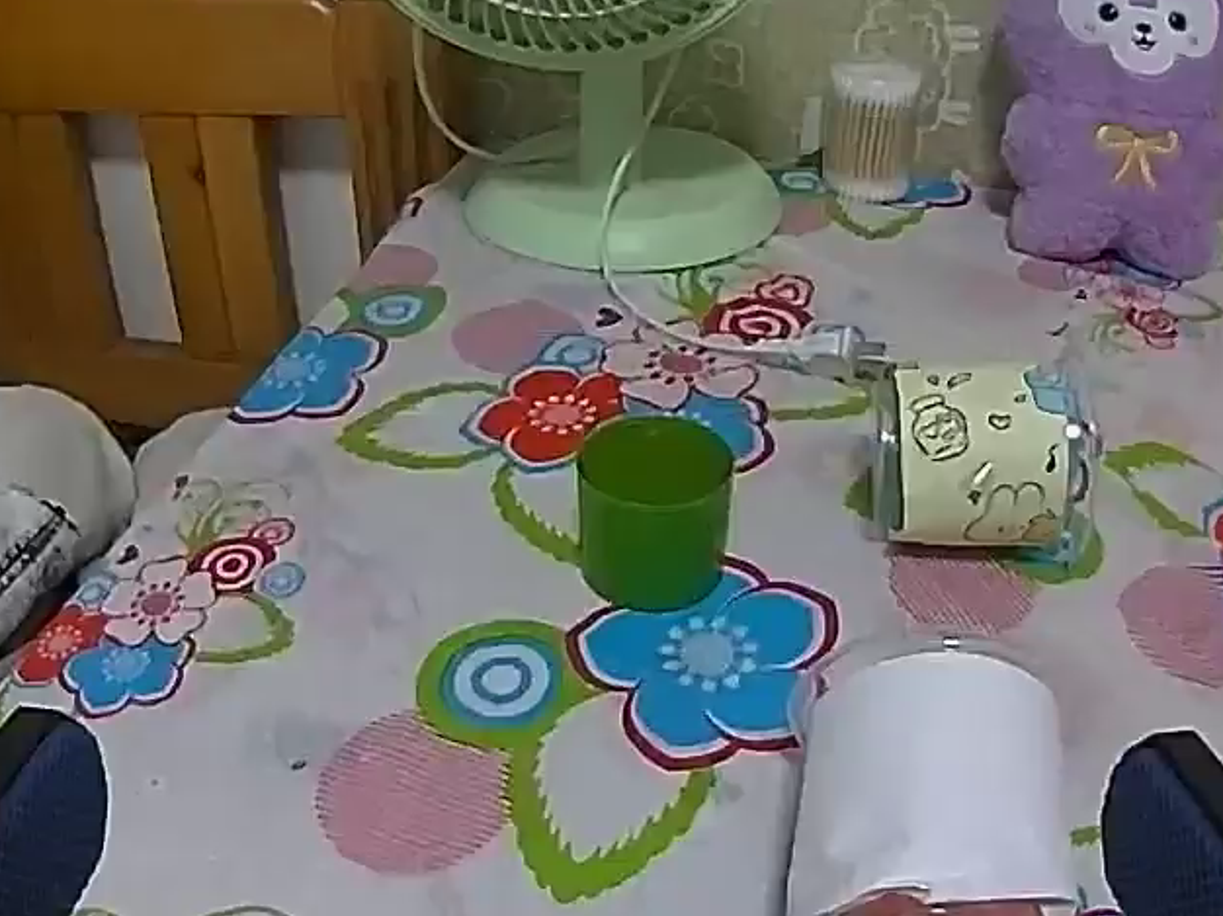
The plain white paper-wrapped cup at (928, 813) is placed, relative to the small solid green cup at (655, 510), to the right in this shot.
The small solid green cup at (655, 510), as compared with the cream cup at (977, 456), is found further to the left in the image.
The depth of the small solid green cup at (655, 510) relative to the plain white paper-wrapped cup at (928, 813), from the camera's perspective: farther.
The cream cup at (977, 456) is the target; the vertical direction the plain white paper-wrapped cup at (928, 813) needs to travel in the image is up.
For the small solid green cup at (655, 510) versus the plain white paper-wrapped cup at (928, 813) in the camera frame, the vertical direction is up.
toward the cream cup at (977, 456), the camera-relative depth direction for the plain white paper-wrapped cup at (928, 813): farther
